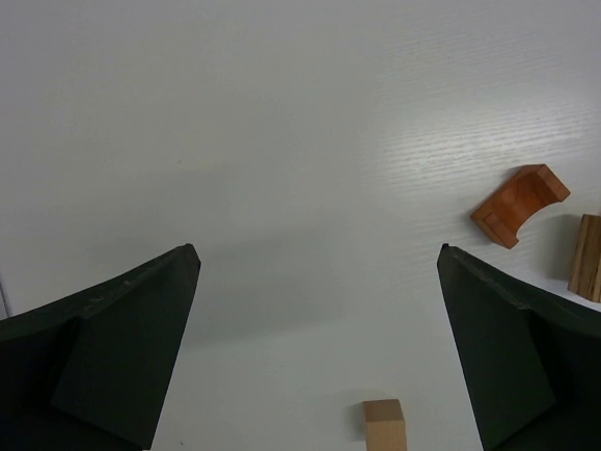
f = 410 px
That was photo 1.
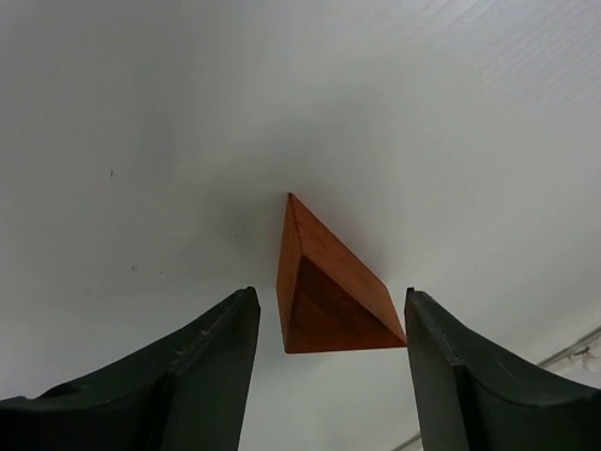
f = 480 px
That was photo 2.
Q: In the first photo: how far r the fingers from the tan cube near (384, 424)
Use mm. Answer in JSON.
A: {"estimate_mm": 210}
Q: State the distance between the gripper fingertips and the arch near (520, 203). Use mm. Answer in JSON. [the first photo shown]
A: {"estimate_mm": 209}
